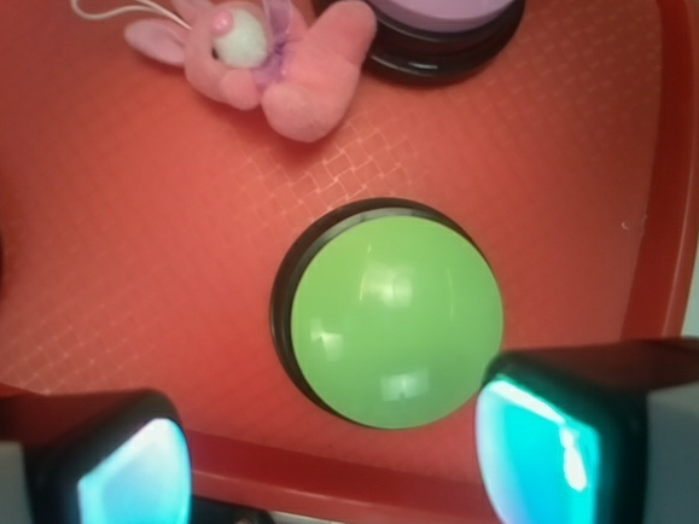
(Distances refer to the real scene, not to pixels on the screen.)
the spot at pixel (168,108) ↔ the spot at pixel (376,118) distance:
8.2 centimeters
the spot at pixel (551,38) camera range:
17.0 centimeters
est. distance the spot at pixel (363,514) to the spot at pixel (92,27):
22.2 centimeters
the spot at pixel (363,514) distance from viewpoint:
14.9 centimeters
the spot at pixel (168,108) to the spot at pixel (499,1) depth separation:
2.0 centimeters
depth to the spot at pixel (376,118):
16.2 centimeters
estimated depth of the spot at pixel (92,27):
14.9 centimeters
camera-to-spot at pixel (505,252) distance:
16.9 centimeters
